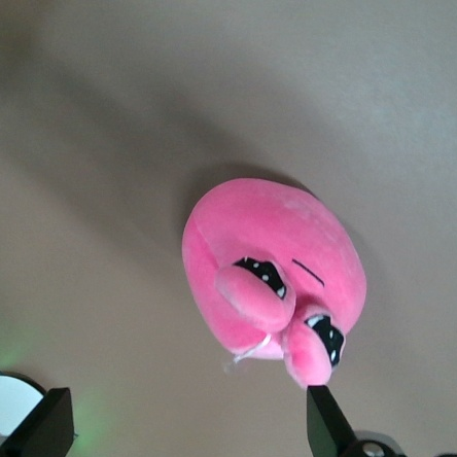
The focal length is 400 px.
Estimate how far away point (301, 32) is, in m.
0.36
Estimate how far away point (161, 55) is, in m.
0.40
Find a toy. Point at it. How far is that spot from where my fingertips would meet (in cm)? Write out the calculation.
Where the fingertips would meet: pixel (190, 393), depth ~ 16.4 cm
Toy: pixel (274, 270), depth ~ 29.5 cm
Ahead = object depth - fingertip depth = 29.5 - 16.4 = 13.1 cm
Right of the fingertips ~ 5.3 cm
Down from the fingertips ~ -4.4 cm
Total distance = sqrt(ahead**2 + right**2 + down**2) = sqrt(13.1**2 + 5.3**2 + (-4.4)**2) = 14.8 cm
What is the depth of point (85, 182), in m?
0.47
